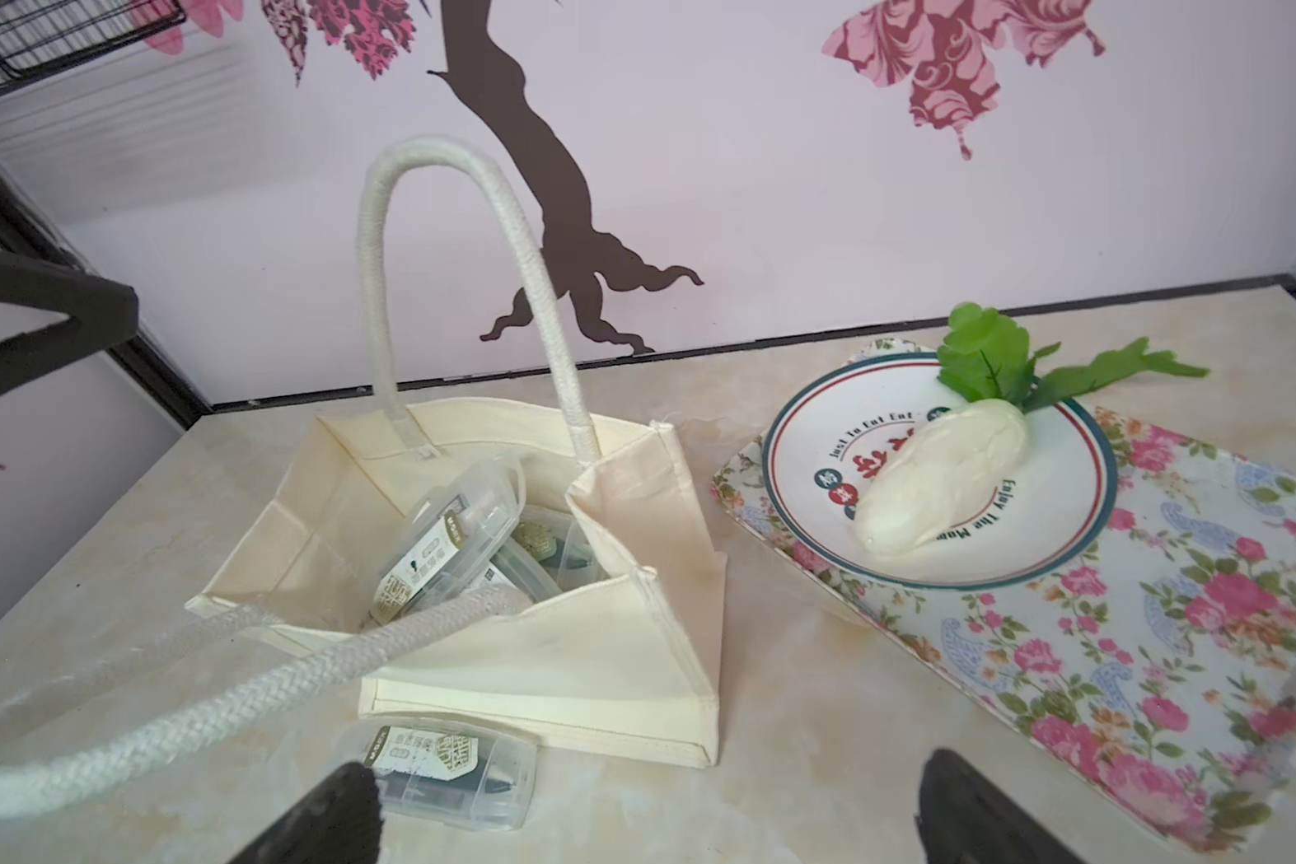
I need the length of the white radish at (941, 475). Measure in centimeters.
12.4 centimeters
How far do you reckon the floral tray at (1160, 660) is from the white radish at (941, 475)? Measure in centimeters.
12.8 centimeters
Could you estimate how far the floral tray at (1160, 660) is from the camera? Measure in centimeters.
27.1 centimeters
